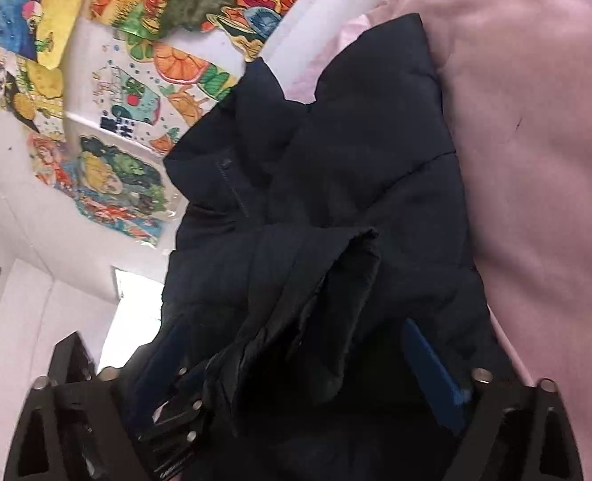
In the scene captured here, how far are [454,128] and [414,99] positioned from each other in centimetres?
2.7

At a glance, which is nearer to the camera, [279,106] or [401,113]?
[401,113]

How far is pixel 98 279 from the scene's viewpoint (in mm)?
1480

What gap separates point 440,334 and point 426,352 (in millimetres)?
10

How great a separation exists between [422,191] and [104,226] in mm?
1113

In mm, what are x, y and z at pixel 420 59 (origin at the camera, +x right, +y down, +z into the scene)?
(75, -109, 128)

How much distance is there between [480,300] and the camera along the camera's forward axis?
3.60 inches

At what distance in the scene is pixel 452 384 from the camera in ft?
0.21

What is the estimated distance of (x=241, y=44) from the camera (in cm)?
36.4

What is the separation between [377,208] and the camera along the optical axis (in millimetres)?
128

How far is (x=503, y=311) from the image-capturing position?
9.0 cm

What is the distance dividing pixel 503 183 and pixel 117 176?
0.82 metres

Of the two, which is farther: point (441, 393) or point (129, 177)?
point (129, 177)

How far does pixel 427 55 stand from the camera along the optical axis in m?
0.13

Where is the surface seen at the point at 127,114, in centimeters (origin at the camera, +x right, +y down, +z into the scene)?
(-36.6, -27.4, 47.7)

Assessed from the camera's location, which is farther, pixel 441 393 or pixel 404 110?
pixel 404 110

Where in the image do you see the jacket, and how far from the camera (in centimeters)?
[380,153], 13.2 centimeters

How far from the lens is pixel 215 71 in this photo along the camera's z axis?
1.331 ft
